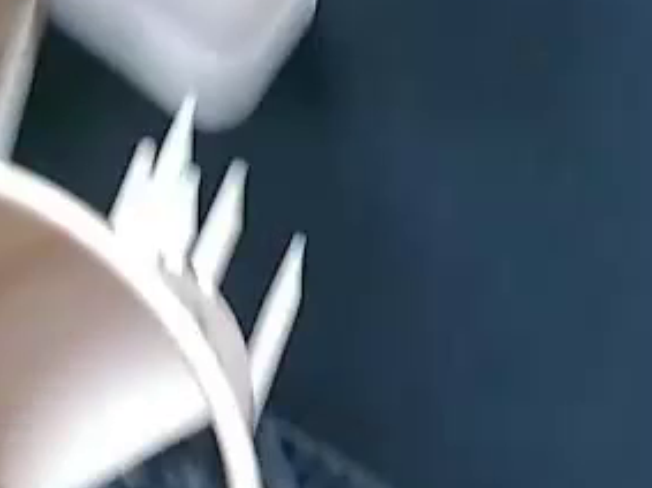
does the surface at (632, 424) exceed 610 mm in distance from the camera
no
Estimate how far from the lens the surface at (597, 367) is. Measure in mm. No need to be exact. Number only.
336
what is distance between the surface at (383, 417) and the surface at (632, 424)
Measure in mm. No need to be exact. Number only.
85
Need to know the nearer one: the surface at (383, 417) or the surface at (475, 1).
surface at (383, 417)
distance camera the surface at (378, 166)
Measure in mm. No need to be exact. Number only.
331
How far is it from the surface at (475, 1) over to the surface at (597, 162)? Measure in mm. No need to be exact. Number only.
69
